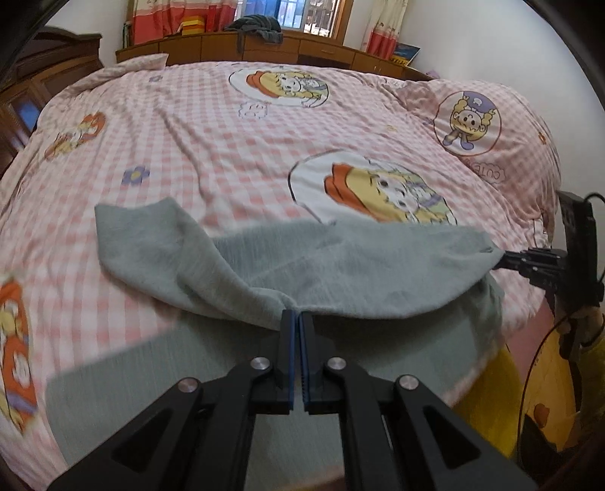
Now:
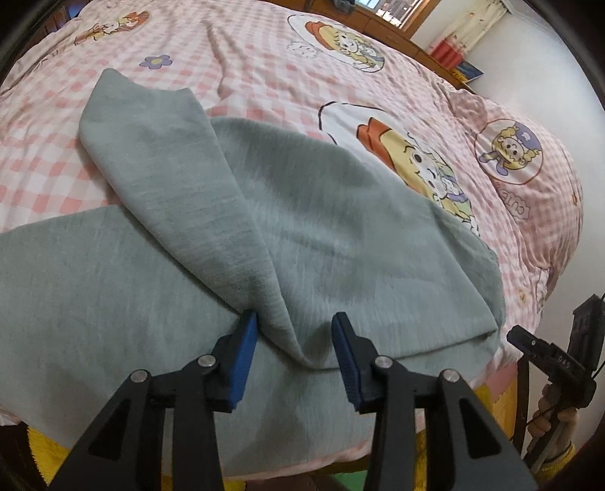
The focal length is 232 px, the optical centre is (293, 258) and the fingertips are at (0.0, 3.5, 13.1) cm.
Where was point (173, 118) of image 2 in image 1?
[173, 232]
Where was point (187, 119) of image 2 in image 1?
[183, 229]
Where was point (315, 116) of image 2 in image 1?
[286, 188]
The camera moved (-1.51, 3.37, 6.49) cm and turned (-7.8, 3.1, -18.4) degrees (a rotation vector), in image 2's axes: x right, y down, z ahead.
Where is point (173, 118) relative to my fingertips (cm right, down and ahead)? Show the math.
Match in image 1: (173, 232)
Lens distortion: too large to triangulate
Estimated depth ~ 14.7 cm
Right of the camera ~ -9.9 cm
Down from the camera ~ -11.6 cm
From the fingertips = (right, down, depth) - fingertips = (-9.9, -11.6, 14.7) - (0.0, 3.5, 13.1) = (-9.9, -15.1, 1.6) cm
Is that point where the fingertips would close? no
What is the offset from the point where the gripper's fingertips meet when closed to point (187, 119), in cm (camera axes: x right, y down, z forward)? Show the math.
Match in image 1: (183, 229)
Lens distortion: too large to triangulate
Estimated depth ~ 14.9 cm
Right of the camera ~ -8.6 cm
Down from the camera ~ -11.3 cm
From the fingertips = (right, down, depth) - fingertips = (-8.6, -11.3, 14.9) - (0.0, 3.5, 13.1) = (-8.6, -14.8, 1.8) cm
Is that point where the fingertips would close? no
